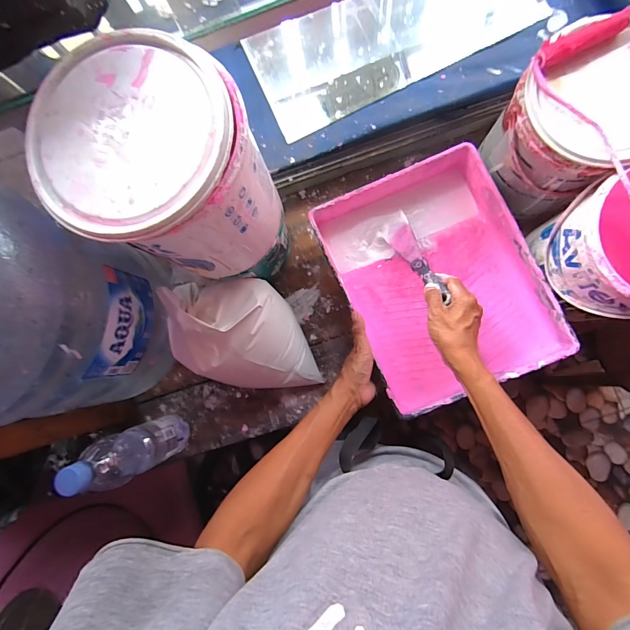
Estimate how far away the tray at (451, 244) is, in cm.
54.8
